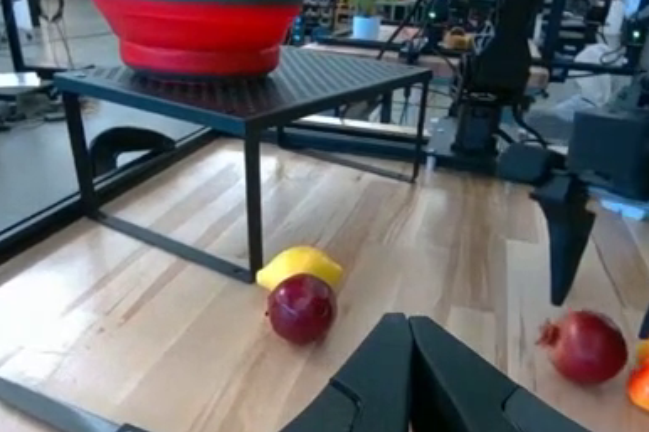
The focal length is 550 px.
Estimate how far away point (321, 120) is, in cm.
85.8
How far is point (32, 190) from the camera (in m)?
2.697
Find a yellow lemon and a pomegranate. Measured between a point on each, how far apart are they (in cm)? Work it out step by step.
Yellow lemon: pixel (300, 264), depth ≈ 41.3 cm
Pomegranate: pixel (589, 348), depth ≈ 35.3 cm
Offset across the image ≈ 20.2 cm
Depth offset = 41.3 - 35.3 = 6.0 cm
Straight-line distance = √(offset across the image² + depth offset²) = √(20.2² + 6.0²) = 21.1 cm
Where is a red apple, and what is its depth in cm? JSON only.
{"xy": [303, 308], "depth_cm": 36.5}
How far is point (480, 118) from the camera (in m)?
0.721
